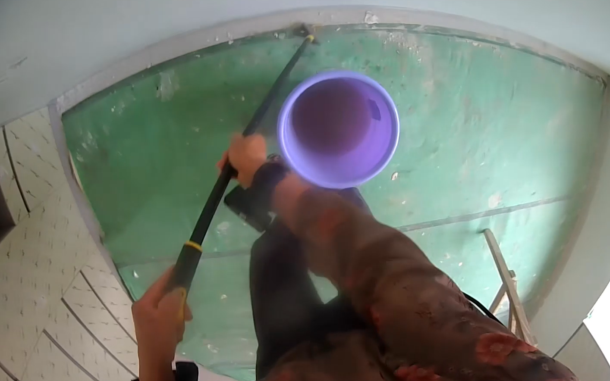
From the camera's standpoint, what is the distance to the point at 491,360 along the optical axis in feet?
0.375

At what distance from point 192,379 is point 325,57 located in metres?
0.981

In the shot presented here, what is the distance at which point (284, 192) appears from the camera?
35.0cm

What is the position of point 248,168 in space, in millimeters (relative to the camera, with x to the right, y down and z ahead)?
(-84, -34, 392)

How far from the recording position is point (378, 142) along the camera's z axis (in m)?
0.800

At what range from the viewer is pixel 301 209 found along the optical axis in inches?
12.88

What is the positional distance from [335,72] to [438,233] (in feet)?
3.083

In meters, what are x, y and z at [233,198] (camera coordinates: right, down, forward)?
(-0.100, 0.011, 0.364)

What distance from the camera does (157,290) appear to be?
0.283 m

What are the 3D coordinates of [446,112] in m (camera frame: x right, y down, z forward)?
(0.578, -0.333, 0.958)

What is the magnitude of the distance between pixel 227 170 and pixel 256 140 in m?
0.068

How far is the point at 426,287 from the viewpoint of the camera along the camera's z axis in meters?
0.207

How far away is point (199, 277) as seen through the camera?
1.404m

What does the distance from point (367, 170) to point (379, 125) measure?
0.149 metres

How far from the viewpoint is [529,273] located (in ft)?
4.391

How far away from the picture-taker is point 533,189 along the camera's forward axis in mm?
1103
